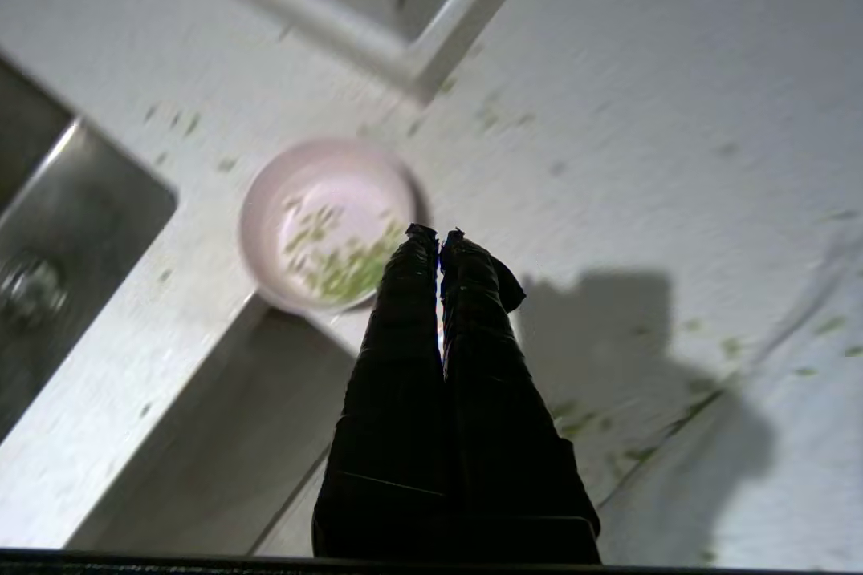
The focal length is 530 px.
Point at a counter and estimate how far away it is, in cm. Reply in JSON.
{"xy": [630, 119], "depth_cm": 38.7}
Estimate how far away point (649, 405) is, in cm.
33.9
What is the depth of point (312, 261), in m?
0.406
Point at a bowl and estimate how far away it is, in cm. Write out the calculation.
Location: (330, 222)
Endpoints: (271, 304), (379, 145)
Size in pixels = √((379 - 271)² + (304 - 145)²) = 192 px
Real size ≈ 15.2 cm
Distance = focal length · real size / size in pixels = 530 · 15.2 / 192 = 42.0 cm
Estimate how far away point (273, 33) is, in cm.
45.6
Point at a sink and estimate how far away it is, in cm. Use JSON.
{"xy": [21, 278], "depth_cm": 71.5}
